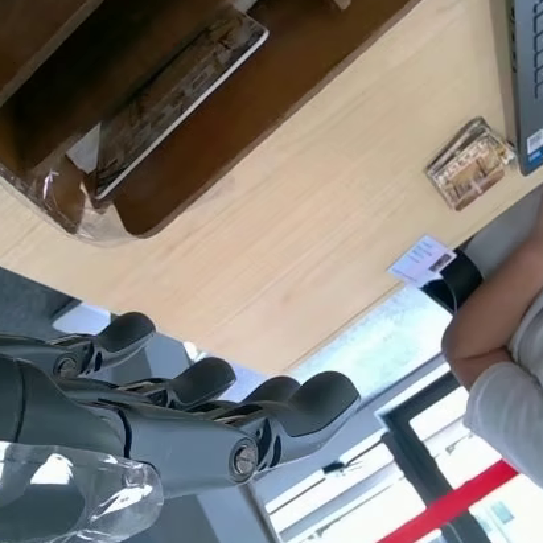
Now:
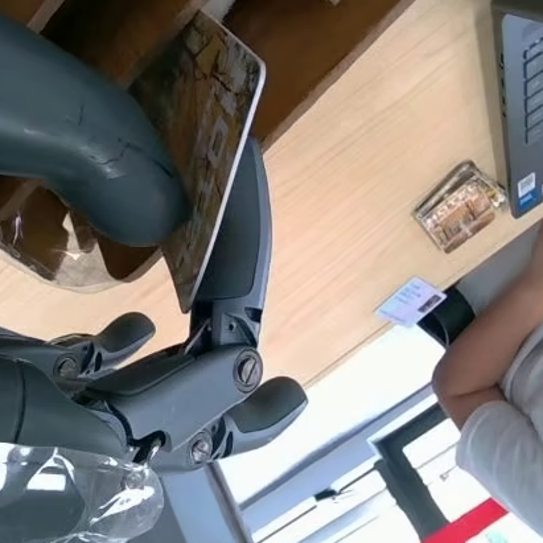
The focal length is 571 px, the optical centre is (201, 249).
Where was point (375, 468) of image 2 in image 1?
[382, 441]
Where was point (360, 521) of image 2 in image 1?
[368, 493]
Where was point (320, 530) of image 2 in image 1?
[329, 502]
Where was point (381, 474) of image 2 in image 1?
[388, 447]
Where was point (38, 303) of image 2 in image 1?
[68, 259]
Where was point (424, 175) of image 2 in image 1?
[436, 131]
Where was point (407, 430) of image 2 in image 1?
[414, 402]
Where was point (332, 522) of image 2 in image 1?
[341, 494]
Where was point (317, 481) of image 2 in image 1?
[325, 454]
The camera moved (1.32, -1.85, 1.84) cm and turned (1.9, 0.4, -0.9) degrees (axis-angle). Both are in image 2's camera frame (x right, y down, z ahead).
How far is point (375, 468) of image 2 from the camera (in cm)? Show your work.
In image 1: (382, 441)
Lens distortion: small
Without the rotation = (382, 441) rotated by (-1.9, -0.4, 0.9) degrees = (377, 465)
Shift in y = 465 - 468 = -3 px, too small to triangulate
Estimated depth: about 322.3 cm
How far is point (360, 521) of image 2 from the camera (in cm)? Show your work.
In image 1: (368, 493)
Lens distortion: small
Without the rotation = (368, 493) rotated by (-1.9, -0.4, 0.9) degrees = (362, 518)
Shift in y = 518 - 521 = -3 px, too small to triangulate
Estimated depth: about 325.0 cm
